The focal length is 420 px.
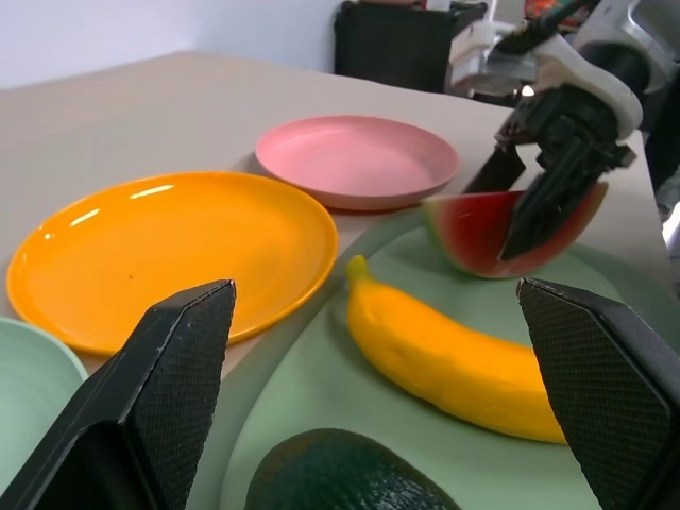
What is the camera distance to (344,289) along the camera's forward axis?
257 mm

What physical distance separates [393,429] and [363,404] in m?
0.018

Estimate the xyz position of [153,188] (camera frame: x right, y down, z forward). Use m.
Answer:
(-0.150, -0.056, 0.337)

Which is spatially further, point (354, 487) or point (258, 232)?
point (258, 232)

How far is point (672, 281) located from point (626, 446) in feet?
0.950

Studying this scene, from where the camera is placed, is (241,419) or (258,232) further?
(258,232)

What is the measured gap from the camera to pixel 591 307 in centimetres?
7.5

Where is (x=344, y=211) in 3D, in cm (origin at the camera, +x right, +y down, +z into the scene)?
(0.4, -3.7, 34.6)

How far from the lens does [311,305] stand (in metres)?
0.246

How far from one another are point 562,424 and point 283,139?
40.9 centimetres

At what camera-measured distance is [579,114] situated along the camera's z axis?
22.9cm

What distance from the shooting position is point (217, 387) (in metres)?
0.088

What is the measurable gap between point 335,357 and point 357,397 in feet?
0.086

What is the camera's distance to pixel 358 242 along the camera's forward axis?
0.304 metres

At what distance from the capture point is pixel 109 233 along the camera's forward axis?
0.300m

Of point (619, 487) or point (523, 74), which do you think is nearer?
point (619, 487)

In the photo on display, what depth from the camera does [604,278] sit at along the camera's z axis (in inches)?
11.08

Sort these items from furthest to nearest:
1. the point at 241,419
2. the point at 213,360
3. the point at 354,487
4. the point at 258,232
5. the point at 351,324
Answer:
the point at 258,232, the point at 351,324, the point at 241,419, the point at 354,487, the point at 213,360

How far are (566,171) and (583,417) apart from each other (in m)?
0.182

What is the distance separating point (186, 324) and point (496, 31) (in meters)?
0.235

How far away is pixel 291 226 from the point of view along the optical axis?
1.032 feet

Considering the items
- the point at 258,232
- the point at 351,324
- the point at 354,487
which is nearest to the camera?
the point at 354,487

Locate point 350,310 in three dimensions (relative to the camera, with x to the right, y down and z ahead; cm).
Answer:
(0.5, 2.7, 21.5)
